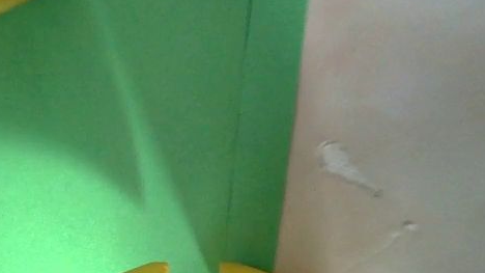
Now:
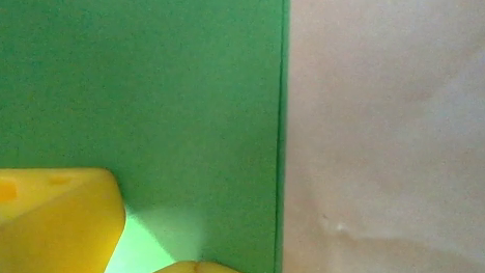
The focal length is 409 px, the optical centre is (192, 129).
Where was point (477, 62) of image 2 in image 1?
out of view
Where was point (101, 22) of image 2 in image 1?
out of view
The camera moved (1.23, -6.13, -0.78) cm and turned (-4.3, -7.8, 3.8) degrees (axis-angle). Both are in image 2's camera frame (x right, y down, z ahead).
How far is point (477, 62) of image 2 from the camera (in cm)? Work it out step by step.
Match in image 1: out of view, so can't triangulate
Estimated depth ≈ 4.5 cm
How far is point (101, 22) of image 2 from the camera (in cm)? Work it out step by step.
Match in image 1: out of view, so can't triangulate
Estimated depth ≈ 8.3 cm
